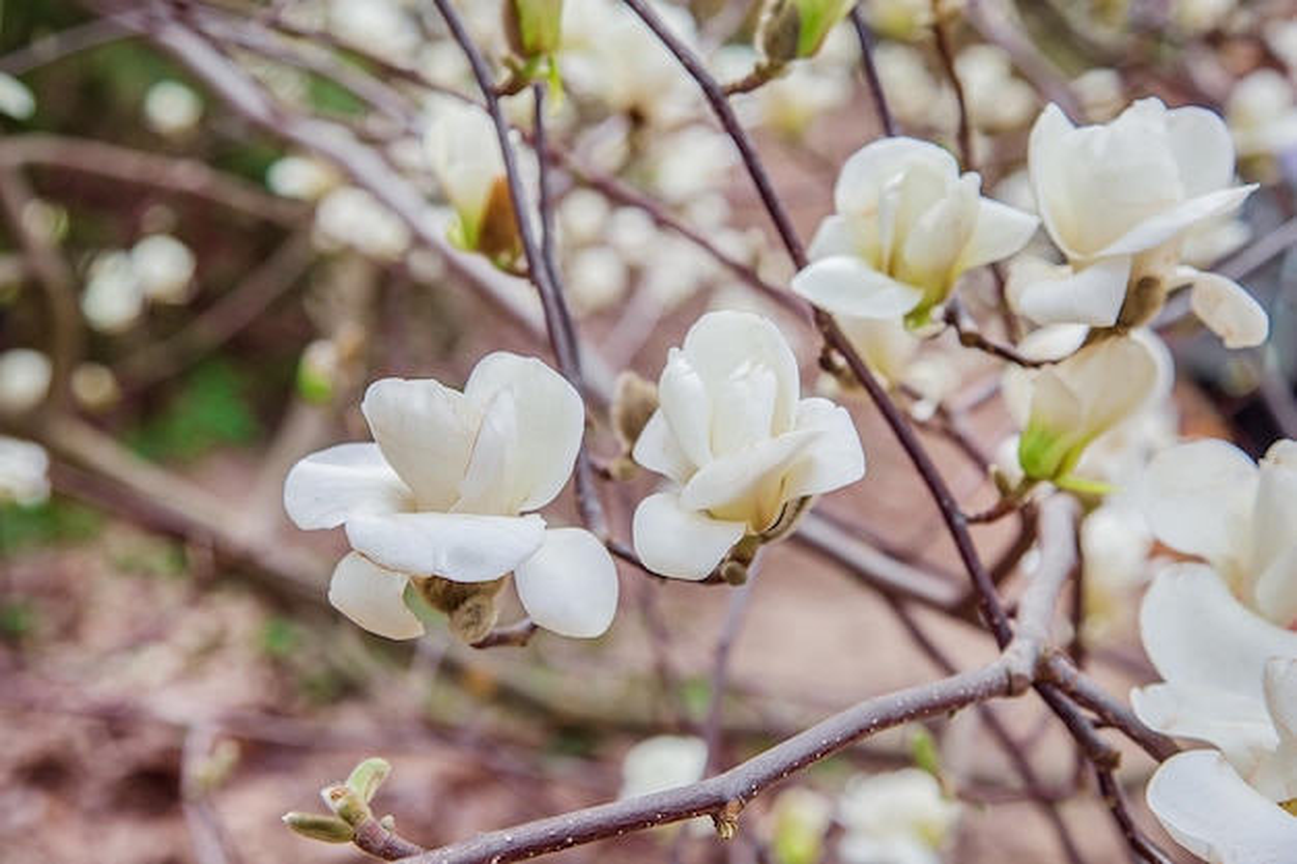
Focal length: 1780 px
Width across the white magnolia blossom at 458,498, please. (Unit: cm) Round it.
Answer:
10 cm
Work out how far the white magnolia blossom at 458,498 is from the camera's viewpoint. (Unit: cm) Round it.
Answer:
53 cm
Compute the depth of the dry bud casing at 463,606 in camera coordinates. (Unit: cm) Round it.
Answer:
55 cm
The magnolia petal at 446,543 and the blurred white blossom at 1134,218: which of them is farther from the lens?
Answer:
the blurred white blossom
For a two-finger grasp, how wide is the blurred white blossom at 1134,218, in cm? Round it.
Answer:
9 cm
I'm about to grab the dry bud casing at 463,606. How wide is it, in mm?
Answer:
17 mm
